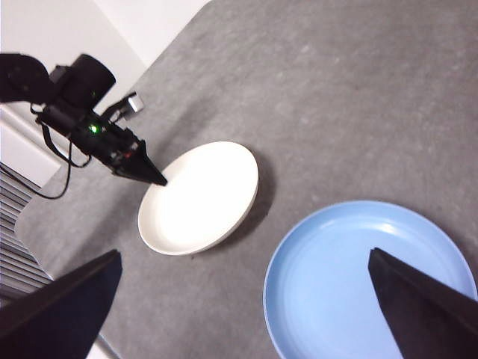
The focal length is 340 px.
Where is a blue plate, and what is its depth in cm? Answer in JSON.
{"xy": [323, 312], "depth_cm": 35.1}
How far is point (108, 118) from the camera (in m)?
0.48
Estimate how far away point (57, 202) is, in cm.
68.8
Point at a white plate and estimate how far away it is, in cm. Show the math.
Location: (187, 216)
Edges: (151, 247), (247, 150)
Span in pixels = √((247 - 151)² + (247 - 150)²) = 136 px
Real span ≈ 19.0 cm
Depth = focal length × real span / span in pixels = 340 × 19.0 / 136 = 47.5 cm
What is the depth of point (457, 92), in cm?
43.5
